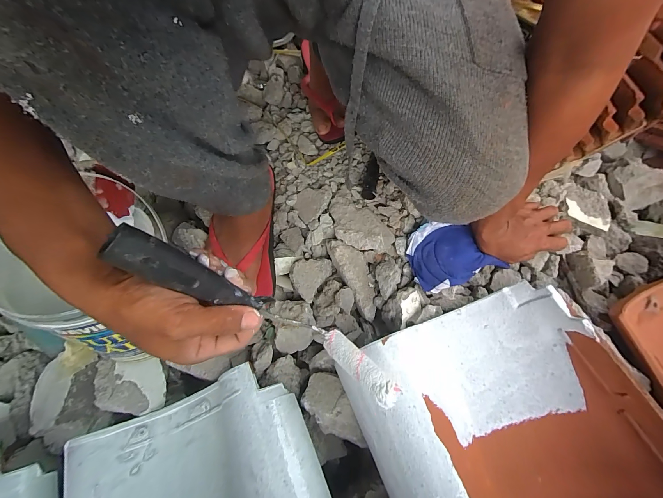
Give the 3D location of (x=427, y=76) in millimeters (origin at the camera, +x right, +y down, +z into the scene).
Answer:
(82, -148, 248)

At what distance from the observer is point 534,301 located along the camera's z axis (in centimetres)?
39.5

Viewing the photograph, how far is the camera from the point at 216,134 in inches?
10.01

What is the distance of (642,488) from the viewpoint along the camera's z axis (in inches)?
12.43

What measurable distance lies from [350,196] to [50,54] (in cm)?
41.2

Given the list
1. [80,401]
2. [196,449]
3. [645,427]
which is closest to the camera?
[645,427]

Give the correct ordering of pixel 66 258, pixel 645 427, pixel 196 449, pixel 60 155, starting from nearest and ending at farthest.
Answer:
1. pixel 66 258
2. pixel 60 155
3. pixel 645 427
4. pixel 196 449

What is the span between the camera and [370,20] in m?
0.237

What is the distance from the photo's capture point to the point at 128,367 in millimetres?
470

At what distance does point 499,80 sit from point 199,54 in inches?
9.77

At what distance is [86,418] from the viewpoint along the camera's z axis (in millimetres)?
470

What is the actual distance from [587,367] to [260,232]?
0.481 m

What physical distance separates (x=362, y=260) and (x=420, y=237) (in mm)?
100

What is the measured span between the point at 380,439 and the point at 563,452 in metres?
0.218

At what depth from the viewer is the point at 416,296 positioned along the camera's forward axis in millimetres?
457

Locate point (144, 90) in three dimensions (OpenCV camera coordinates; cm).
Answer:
(-11.5, -9.7, 17.8)

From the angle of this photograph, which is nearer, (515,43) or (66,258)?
(66,258)

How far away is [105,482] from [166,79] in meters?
0.526

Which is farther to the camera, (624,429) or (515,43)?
(624,429)

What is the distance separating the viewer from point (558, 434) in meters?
0.356

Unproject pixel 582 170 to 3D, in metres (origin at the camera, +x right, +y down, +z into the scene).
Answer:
(0.494, -0.154, 0.571)

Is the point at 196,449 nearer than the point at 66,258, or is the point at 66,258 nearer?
the point at 66,258

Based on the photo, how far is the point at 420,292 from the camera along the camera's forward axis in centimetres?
46.3
